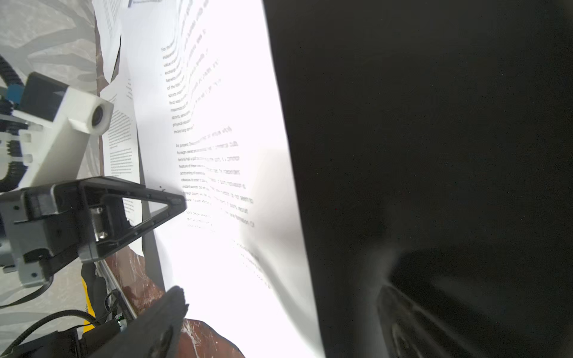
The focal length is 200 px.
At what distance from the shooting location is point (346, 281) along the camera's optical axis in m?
0.118

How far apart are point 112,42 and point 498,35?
53.1 cm

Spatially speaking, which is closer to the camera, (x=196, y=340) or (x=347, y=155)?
(x=347, y=155)

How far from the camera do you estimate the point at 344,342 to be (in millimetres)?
121

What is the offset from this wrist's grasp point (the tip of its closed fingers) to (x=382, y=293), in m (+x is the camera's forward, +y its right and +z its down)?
(-0.003, 0.048, -0.003)

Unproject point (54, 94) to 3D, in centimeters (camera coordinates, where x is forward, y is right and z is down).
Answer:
(15.6, -17.4, -6.3)

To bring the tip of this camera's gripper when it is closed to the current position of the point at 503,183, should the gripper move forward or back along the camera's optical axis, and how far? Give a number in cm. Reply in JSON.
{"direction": "back", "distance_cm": 1.8}

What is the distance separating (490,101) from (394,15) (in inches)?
2.11

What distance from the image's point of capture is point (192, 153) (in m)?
0.199

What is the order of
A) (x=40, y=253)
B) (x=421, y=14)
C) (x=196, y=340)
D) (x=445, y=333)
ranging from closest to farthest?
(x=445, y=333) < (x=421, y=14) < (x=40, y=253) < (x=196, y=340)

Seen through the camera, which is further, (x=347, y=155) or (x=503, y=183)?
(x=347, y=155)

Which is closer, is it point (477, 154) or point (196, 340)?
point (477, 154)

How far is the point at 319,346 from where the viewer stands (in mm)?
132

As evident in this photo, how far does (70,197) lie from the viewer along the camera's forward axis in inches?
6.12

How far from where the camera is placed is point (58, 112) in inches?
6.21

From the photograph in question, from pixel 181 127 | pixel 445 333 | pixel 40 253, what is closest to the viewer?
pixel 445 333

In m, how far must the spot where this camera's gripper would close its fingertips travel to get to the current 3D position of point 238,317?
0.116

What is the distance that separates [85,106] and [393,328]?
0.250 metres

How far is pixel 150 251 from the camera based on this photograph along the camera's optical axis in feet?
1.022

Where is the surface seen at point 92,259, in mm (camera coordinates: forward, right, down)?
(171, -158, 63)

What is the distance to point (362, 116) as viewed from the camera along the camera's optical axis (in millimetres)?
106

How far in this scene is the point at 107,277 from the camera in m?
0.520

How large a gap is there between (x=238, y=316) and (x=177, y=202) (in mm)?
115

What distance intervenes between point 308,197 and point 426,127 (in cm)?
6.9

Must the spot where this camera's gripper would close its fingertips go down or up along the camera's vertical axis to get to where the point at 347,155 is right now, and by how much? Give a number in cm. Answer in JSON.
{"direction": "up", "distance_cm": 6.3}

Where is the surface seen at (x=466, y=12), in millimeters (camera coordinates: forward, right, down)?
(79, 73, -61)

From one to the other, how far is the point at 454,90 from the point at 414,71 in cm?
1.8
